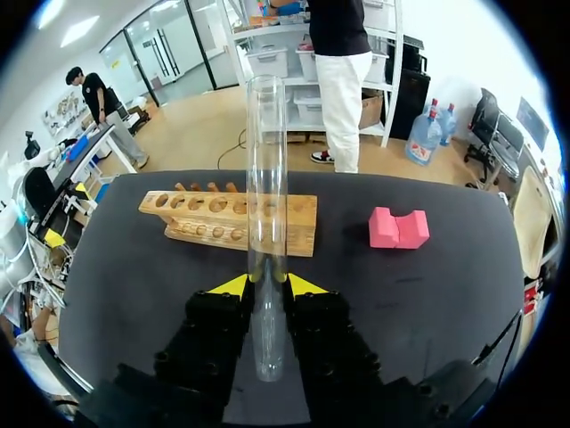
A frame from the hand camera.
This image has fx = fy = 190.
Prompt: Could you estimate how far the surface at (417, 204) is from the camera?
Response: The camera is 9.9 inches from the surface at (417, 204).

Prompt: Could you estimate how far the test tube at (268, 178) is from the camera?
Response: The camera is 3.8 inches from the test tube at (268, 178).

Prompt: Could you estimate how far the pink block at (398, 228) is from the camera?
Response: The camera is 8.5 inches from the pink block at (398, 228).

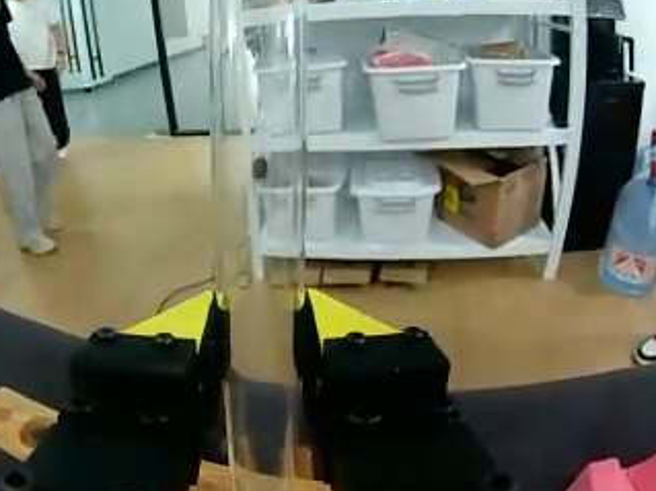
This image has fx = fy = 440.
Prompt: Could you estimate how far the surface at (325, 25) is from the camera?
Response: The camera is 61.3 inches from the surface at (325, 25).

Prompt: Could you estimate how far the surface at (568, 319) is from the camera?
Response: The camera is 52.9 inches from the surface at (568, 319).

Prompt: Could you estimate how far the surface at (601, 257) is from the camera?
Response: The camera is 59.0 inches from the surface at (601, 257).

